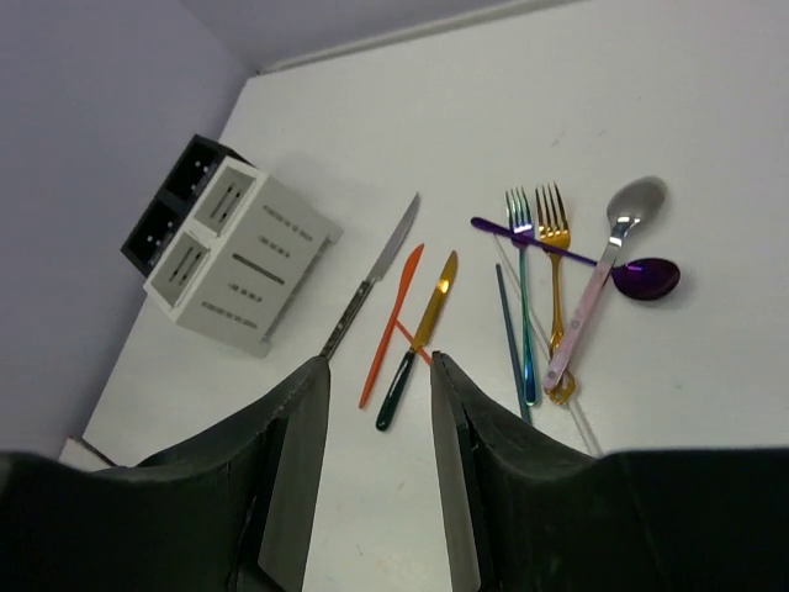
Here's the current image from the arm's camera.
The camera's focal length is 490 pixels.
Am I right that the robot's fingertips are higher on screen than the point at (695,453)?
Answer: yes
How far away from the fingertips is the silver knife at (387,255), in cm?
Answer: 42.2 cm
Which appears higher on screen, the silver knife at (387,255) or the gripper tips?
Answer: the silver knife at (387,255)
